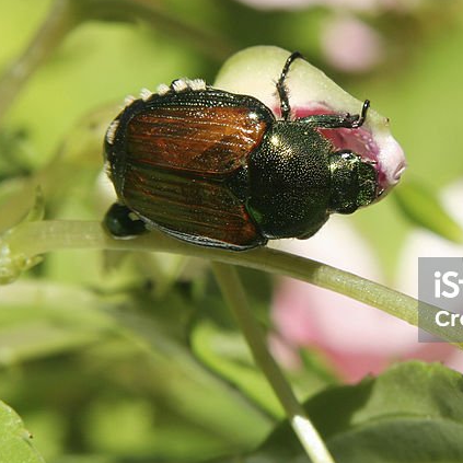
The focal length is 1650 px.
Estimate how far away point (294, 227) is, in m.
0.07
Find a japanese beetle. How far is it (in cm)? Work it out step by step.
Location: (229, 168)
Edges: (106, 161), (374, 174)
Size in pixels = √((374 - 106)² + (174 - 161)²) = 268 px
True size ≈ 1.1 cm
Depth = focal length × true size / size in pixels = 1650 × 1.1 / 268 = 6.8 cm
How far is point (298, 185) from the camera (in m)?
0.07
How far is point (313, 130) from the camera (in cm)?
7.1
